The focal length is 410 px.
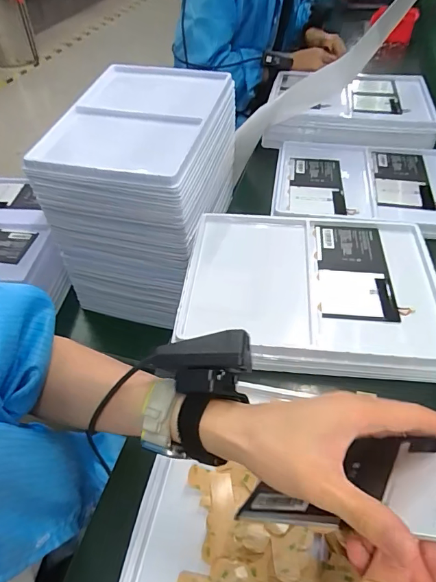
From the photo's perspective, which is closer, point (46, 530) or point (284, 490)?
point (284, 490)

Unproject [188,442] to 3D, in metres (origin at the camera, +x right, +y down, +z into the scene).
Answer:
(-0.022, 0.113, 0.303)

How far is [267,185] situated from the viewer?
2.759 feet

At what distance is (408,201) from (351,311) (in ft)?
0.954

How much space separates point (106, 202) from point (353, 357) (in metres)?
0.407

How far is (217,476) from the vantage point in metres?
0.391

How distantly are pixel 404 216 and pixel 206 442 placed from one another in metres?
0.544

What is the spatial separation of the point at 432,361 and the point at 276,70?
76.9 cm

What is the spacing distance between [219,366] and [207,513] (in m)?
0.169

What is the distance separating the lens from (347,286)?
0.519 meters

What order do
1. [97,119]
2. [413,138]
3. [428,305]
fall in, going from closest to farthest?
[428,305] < [97,119] < [413,138]

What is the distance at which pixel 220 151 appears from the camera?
73.4 centimetres

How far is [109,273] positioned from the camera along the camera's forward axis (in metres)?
0.734

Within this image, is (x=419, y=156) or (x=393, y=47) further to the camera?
(x=393, y=47)

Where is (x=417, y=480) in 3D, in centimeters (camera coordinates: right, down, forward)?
(12.0, 11.4, 24.4)

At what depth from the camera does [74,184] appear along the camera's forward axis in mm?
594

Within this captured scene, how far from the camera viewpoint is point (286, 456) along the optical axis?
24.4 centimetres

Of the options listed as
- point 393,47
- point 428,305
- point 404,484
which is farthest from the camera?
point 393,47

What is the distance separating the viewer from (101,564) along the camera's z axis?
36.8cm

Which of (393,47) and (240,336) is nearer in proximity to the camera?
(240,336)

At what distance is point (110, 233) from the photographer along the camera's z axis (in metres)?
0.654

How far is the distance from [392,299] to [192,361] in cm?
31.3

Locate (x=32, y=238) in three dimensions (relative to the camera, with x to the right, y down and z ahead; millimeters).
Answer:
(-376, -106, 822)
